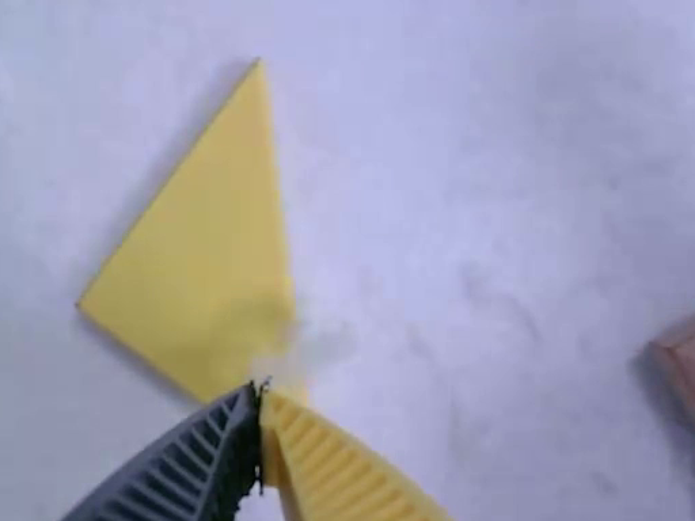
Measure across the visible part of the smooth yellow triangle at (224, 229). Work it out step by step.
Real size ≈ 3.4 cm
Opposite edges: (165, 185), (288, 276)
Size in pixels = √((288 - 165)² + (276 - 185)²) = 153 px
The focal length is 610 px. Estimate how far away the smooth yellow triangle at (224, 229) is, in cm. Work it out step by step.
Depth = focal length · real size / size in pixels = 610 · 3.4 / 153 = 13.6 cm
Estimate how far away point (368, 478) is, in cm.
10.3
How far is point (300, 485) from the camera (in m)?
0.102
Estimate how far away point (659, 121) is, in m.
0.142
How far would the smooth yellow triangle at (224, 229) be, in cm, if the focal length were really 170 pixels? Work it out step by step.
Depth = focal length · real size / size in pixels = 170 · 3.4 / 153 = 3.8 cm
